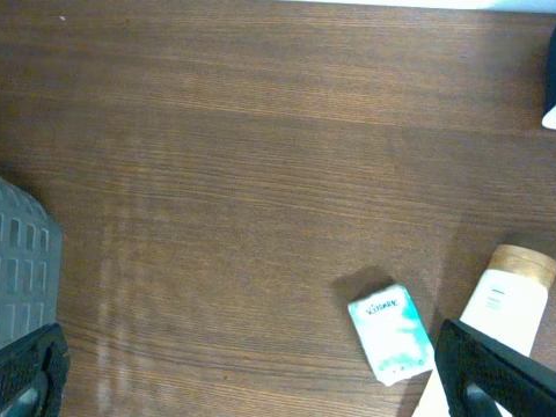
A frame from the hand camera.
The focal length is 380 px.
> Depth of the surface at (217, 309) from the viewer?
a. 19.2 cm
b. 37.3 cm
b
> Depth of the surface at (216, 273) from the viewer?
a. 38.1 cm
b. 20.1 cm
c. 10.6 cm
a
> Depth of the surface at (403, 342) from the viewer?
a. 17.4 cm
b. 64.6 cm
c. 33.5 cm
c
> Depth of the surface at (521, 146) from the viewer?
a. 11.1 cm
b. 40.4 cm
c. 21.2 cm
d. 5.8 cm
b
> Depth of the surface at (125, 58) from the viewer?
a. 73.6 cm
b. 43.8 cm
b
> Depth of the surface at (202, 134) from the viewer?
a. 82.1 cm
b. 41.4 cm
b
